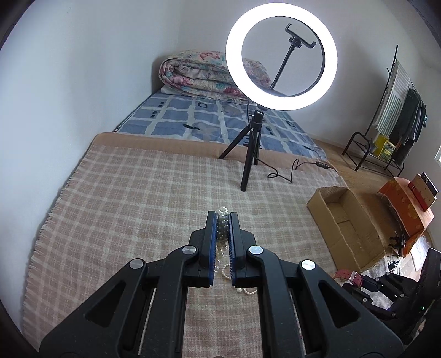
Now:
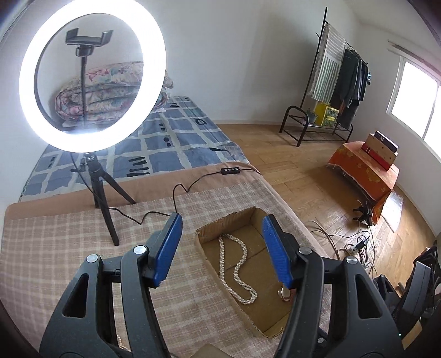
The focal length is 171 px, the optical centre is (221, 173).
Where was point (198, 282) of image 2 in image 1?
[310, 229]
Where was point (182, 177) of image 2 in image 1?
[290, 158]
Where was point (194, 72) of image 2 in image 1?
[283, 80]
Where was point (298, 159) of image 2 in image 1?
[354, 181]
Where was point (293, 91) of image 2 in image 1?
[360, 119]
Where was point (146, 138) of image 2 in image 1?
hidden
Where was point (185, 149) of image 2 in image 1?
[286, 141]
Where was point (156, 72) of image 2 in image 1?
[329, 79]
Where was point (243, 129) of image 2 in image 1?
hidden
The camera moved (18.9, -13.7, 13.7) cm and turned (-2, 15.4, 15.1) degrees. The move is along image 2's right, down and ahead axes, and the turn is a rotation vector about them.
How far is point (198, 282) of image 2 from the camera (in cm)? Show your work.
In image 1: (310, 229)
Lens distortion: too large to triangulate
Estimated depth ≈ 28.3 cm
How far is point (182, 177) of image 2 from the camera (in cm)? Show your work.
In image 1: (290, 158)
Lens distortion: too large to triangulate
Estimated depth ≈ 52.1 cm
